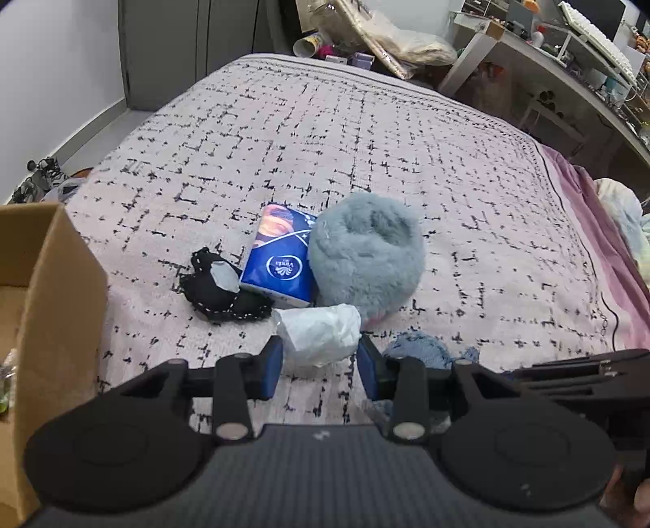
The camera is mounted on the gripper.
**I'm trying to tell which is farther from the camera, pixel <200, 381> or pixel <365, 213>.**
pixel <365, 213>

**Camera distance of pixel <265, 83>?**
421mm

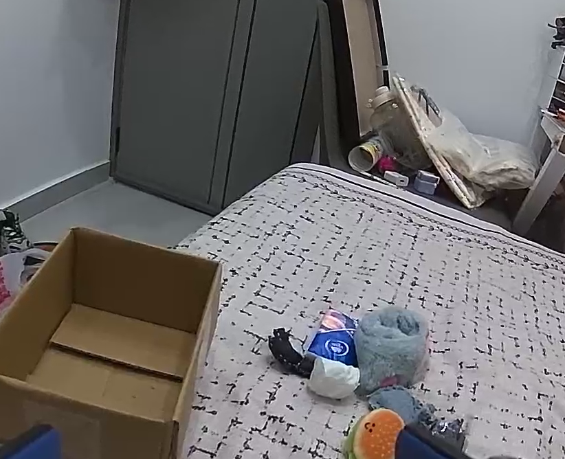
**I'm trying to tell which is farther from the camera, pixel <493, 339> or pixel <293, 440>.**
pixel <493, 339>

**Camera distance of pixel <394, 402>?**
471mm

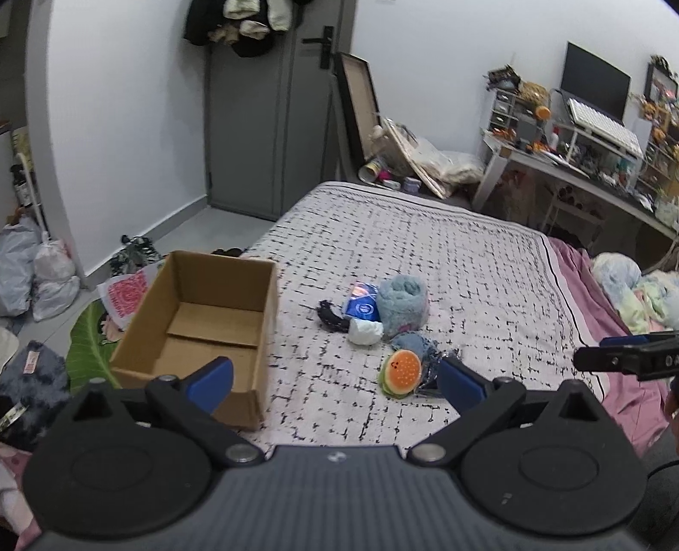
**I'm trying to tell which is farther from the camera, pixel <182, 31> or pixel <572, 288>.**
pixel <182, 31>

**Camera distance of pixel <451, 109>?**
1166mm

